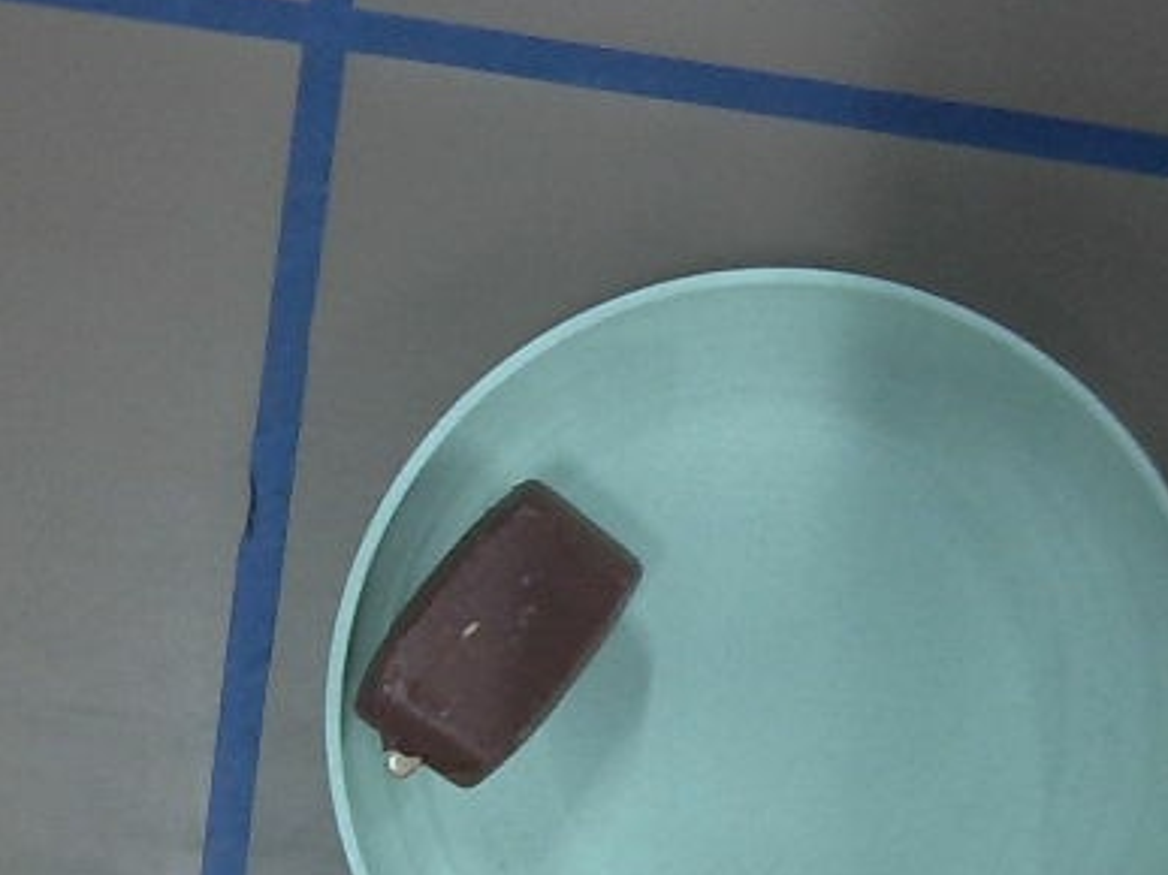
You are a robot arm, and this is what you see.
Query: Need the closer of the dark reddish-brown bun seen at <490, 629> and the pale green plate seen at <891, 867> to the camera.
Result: the dark reddish-brown bun
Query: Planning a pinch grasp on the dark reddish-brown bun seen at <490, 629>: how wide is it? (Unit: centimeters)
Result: about 3.6 centimetres
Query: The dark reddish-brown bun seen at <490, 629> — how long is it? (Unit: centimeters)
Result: about 6.3 centimetres
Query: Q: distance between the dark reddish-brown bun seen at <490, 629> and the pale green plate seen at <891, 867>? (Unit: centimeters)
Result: about 11.7 centimetres
